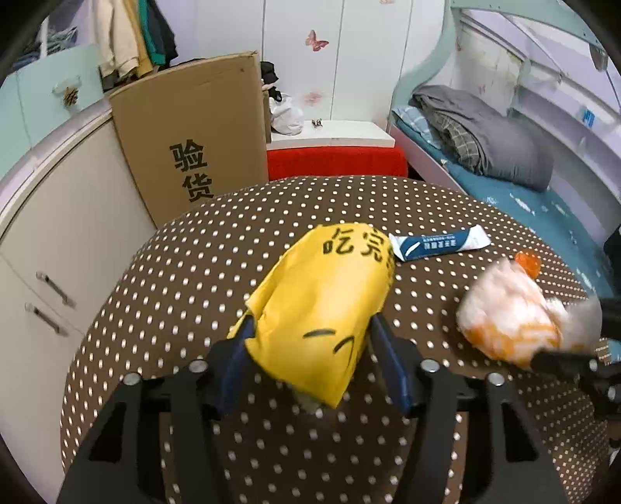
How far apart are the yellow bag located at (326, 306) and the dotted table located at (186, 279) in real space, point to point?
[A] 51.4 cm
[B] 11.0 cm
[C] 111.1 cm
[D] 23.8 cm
[B]
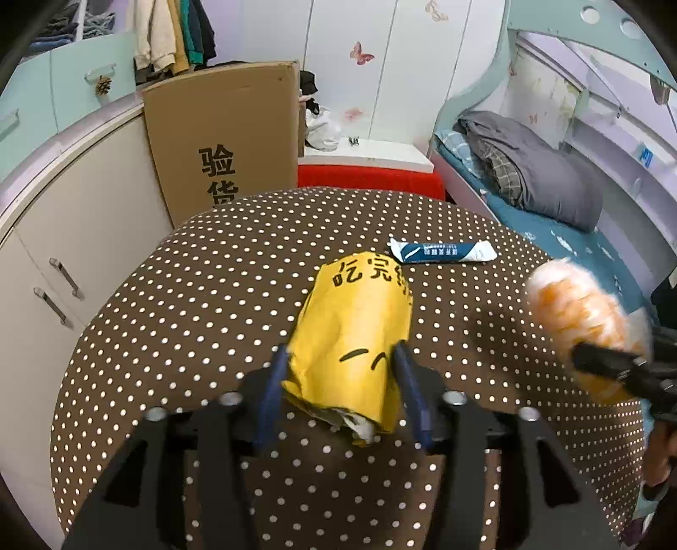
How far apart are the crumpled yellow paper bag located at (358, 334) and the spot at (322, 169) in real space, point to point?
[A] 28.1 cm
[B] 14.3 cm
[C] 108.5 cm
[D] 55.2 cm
[C]
